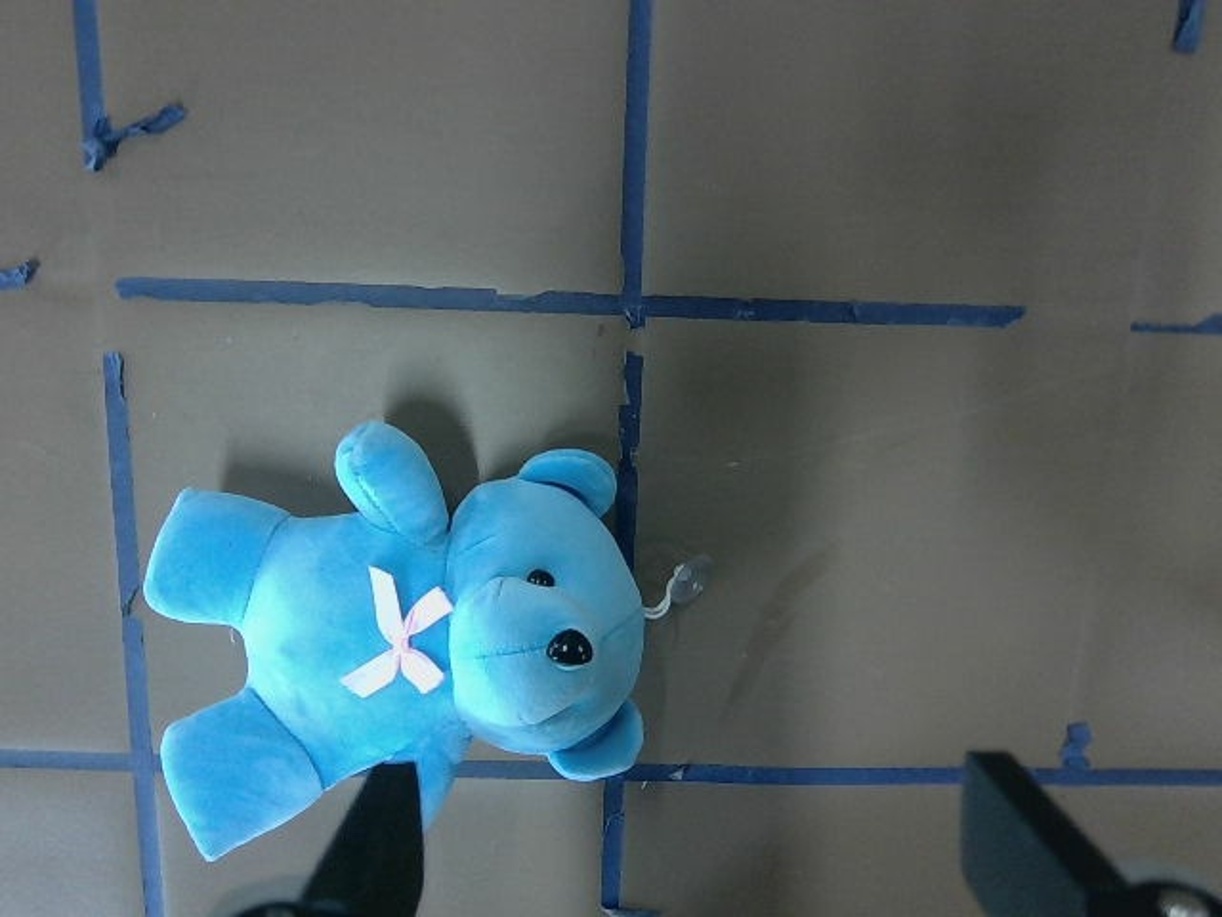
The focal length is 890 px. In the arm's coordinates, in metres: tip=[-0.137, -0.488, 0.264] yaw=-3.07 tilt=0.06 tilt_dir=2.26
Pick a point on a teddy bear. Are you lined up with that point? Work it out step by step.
Teddy bear: pixel (400, 640)
Going straight down, the gripper lands at: (626, 491)
Offset right in the image ≈ -0.100 m
Offset up in the image ≈ -0.051 m
Image right, in the arm's axes = (cos(yaw), sin(yaw)) = (cos(-3.07), sin(-3.07)) = (-0.997, -0.072)
Image up, in the arm's axes = (-sin(yaw), cos(yaw)) = (0.072, -0.997)
Move = offset right × image right + offset up × image up = -0.100 × (-0.997, -0.072) + (-0.051) × (0.072, -0.997) = (0.096, 0.058) m
Target = tip + move = (-0.137, -0.488) + (0.096, 0.058) = (-0.041, -0.430) m
Length of the move = √(0.096² + 0.058²) = 0.112 m
Lined up (within 0.02 m)? 0.112 ≥ 0.02, so no
